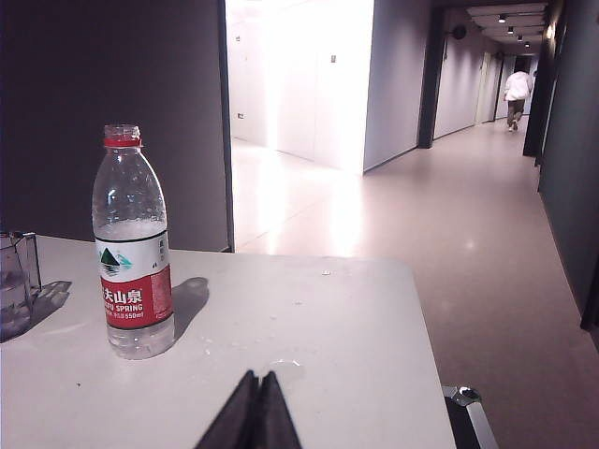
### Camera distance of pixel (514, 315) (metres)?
2.18 meters.

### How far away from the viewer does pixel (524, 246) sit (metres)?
3.17 meters.

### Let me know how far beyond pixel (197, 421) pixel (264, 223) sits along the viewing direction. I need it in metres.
3.30 meters.

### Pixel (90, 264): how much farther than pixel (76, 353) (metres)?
0.22 meters.

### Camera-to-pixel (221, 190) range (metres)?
2.61 meters.

